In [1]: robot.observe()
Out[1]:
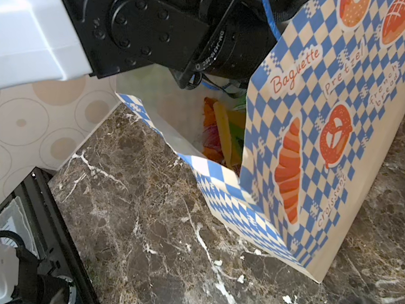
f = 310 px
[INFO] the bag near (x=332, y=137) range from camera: 0.25 meters
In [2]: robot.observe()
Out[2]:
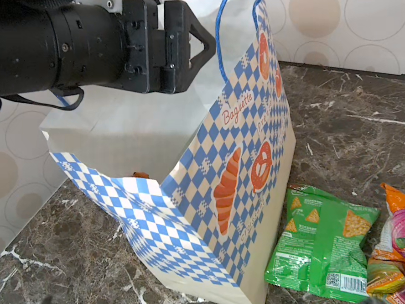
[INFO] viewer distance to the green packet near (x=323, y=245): 0.37 meters
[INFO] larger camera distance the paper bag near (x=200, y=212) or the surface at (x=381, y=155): the surface at (x=381, y=155)
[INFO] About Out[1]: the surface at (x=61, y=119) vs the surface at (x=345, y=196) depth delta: 0.39 meters
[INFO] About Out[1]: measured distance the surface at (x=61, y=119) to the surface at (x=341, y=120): 0.61 meters
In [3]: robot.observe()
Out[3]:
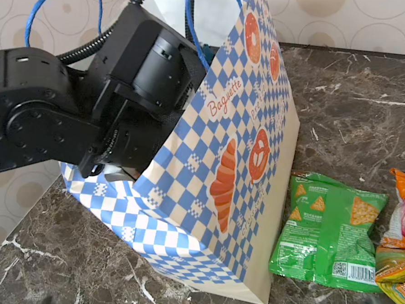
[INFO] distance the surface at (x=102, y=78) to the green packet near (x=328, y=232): 0.30 meters
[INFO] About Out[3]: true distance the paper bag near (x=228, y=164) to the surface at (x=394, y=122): 0.33 meters
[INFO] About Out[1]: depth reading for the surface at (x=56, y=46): 0.16 meters
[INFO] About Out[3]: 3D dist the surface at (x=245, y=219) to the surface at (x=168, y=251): 0.08 meters
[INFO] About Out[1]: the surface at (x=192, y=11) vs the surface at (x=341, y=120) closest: the surface at (x=192, y=11)
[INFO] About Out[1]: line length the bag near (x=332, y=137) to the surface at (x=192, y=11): 0.15 meters
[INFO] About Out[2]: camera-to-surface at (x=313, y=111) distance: 0.57 meters
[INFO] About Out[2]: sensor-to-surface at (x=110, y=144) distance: 0.41 meters
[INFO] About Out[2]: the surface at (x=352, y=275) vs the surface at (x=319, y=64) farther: the surface at (x=319, y=64)
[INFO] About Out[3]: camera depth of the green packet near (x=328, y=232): 0.36 meters
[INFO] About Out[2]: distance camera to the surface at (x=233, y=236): 0.30 meters
